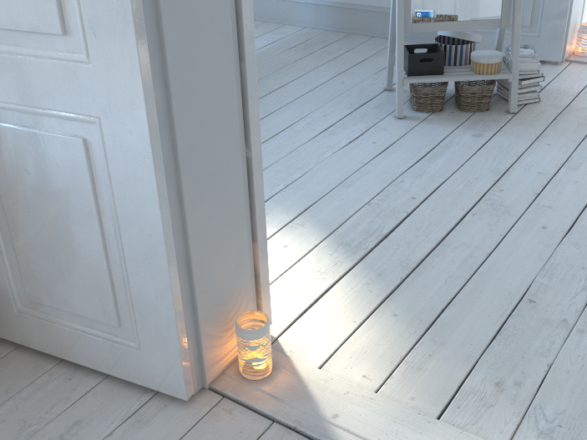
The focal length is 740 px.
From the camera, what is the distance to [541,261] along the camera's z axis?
2391 millimetres

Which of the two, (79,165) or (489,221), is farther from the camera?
(489,221)

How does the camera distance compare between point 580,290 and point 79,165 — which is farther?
point 580,290

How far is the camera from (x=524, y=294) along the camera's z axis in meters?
2.26

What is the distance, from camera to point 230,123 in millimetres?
1713

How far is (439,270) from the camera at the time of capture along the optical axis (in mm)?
2376

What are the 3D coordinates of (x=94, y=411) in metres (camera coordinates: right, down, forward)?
(-0.51, 0.49, 1.87)

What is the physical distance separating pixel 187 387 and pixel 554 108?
94.4 inches

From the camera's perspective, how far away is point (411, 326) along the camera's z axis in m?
2.12

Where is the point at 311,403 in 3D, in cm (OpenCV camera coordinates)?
(4, 46, 185)

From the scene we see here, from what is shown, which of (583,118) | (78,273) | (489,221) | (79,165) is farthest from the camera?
(583,118)

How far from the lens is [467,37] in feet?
11.4

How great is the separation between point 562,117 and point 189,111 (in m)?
2.32

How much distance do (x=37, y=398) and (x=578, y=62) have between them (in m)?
3.33

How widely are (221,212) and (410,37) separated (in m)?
3.06

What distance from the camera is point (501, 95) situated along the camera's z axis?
12.0ft

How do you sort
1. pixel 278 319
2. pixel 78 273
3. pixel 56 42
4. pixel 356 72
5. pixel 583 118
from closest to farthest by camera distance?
pixel 56 42 < pixel 78 273 < pixel 278 319 < pixel 583 118 < pixel 356 72

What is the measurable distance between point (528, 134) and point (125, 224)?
85.1 inches

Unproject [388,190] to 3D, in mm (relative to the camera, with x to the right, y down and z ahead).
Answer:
(362, -112, 2844)

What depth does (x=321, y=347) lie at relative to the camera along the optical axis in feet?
6.75

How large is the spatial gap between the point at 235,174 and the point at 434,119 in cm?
186

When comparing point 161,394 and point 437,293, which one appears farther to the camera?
point 437,293

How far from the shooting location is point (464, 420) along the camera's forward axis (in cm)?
181
